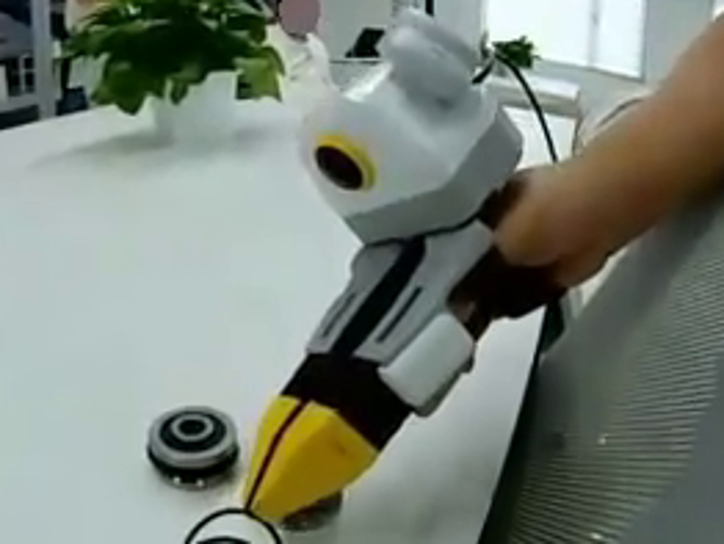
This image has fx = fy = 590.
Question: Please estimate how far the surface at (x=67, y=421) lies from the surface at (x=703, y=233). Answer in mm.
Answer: 364

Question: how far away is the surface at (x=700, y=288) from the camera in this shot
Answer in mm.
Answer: 273

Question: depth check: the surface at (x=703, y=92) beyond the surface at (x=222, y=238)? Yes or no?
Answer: no

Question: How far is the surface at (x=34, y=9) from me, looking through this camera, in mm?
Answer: 2099

